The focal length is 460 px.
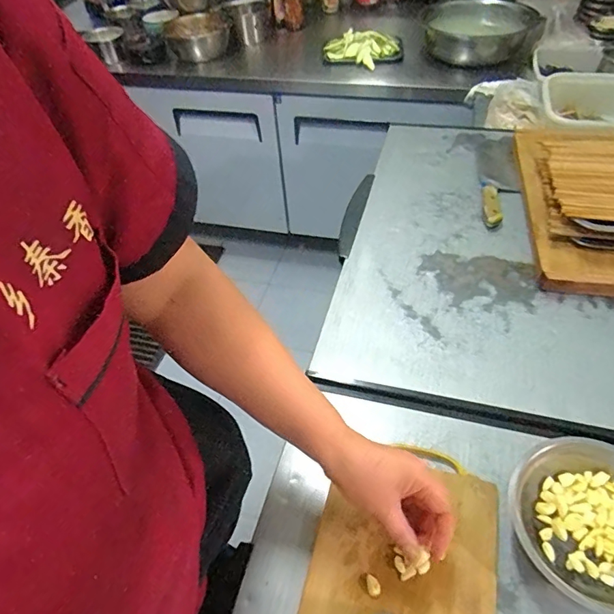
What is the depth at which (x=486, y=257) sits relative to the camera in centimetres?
76.2

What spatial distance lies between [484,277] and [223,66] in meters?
1.300

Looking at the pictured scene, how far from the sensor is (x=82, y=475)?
224 millimetres

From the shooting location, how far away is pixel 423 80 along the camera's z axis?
142.3cm

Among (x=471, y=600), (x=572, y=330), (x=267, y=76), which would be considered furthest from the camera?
(x=267, y=76)

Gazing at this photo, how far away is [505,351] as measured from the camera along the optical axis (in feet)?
2.091

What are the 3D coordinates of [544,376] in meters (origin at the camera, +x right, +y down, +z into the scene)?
(0.311, 0.092, 0.605)

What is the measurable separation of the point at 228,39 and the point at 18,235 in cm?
167.8

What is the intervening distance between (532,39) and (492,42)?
11.3 centimetres

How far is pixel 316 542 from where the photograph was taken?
49.5 centimetres

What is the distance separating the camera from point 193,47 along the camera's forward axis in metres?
1.601

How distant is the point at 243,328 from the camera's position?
41.7 centimetres

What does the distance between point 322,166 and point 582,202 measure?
3.412ft

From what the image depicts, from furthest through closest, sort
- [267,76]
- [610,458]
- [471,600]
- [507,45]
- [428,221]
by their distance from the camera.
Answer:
[267,76]
[507,45]
[428,221]
[610,458]
[471,600]

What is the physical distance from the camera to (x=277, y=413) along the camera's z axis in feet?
1.405

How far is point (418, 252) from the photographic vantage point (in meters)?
0.786

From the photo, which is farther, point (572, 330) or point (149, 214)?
point (572, 330)

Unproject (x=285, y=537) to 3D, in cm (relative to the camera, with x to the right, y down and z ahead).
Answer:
(-2.4, 25.3, 50.6)

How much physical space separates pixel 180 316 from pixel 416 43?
1412 mm

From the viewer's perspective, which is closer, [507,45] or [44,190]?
[44,190]

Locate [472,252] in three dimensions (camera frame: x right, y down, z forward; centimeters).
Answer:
(27.7, -9.1, 77.3)

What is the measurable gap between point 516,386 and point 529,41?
48.99 inches

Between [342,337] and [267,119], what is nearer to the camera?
[342,337]
